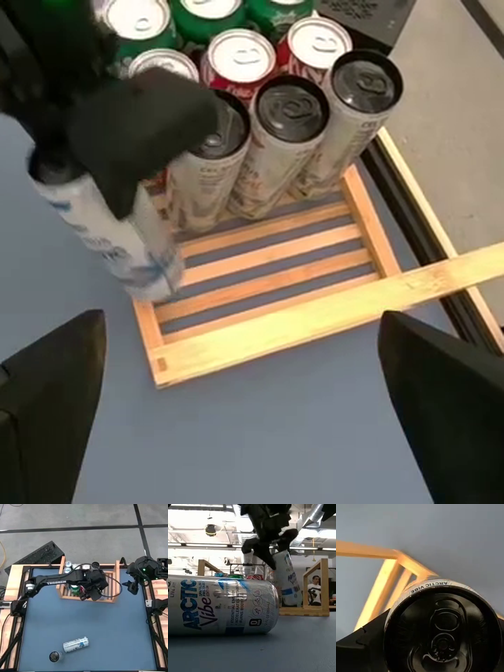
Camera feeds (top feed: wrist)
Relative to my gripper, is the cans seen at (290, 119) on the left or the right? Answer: right
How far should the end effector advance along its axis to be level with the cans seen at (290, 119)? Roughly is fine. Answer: 23 centimetres
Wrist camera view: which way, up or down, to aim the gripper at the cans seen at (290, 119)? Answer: up
